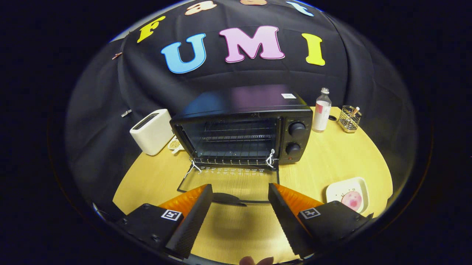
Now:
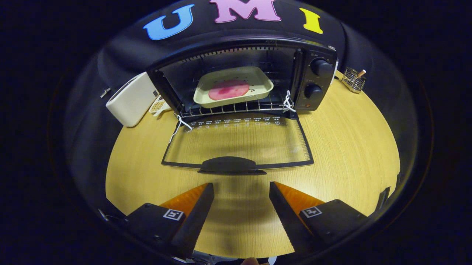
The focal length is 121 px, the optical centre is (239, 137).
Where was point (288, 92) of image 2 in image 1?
[272, 150]
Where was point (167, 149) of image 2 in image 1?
[182, 182]
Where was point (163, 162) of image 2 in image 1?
[178, 190]
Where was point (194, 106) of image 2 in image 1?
[204, 153]
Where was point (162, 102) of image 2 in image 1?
[179, 143]
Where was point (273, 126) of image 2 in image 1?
[260, 174]
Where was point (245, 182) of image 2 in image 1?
[232, 212]
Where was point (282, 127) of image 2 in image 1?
[267, 175]
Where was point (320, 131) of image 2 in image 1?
[300, 178]
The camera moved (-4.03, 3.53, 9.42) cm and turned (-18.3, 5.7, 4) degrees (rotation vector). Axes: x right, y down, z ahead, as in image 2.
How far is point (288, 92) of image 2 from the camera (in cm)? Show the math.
Same point in image 1: (272, 150)
Lens distortion: too large to triangulate
Estimated depth ≈ 20.5 cm
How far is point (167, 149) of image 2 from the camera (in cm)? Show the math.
Same point in image 1: (182, 182)
Lens distortion: too large to triangulate
Estimated depth ≈ 24.6 cm
